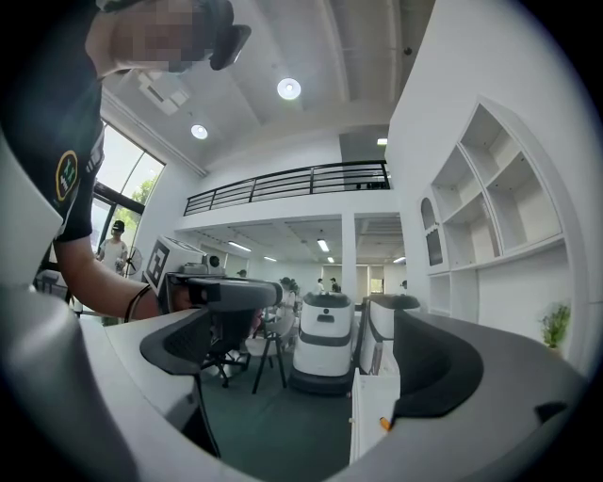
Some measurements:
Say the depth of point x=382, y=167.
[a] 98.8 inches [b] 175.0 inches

[a] 98.8 inches

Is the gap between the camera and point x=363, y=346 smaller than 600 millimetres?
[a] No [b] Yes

[a] No

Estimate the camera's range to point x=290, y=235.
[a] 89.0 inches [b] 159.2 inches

[b] 159.2 inches

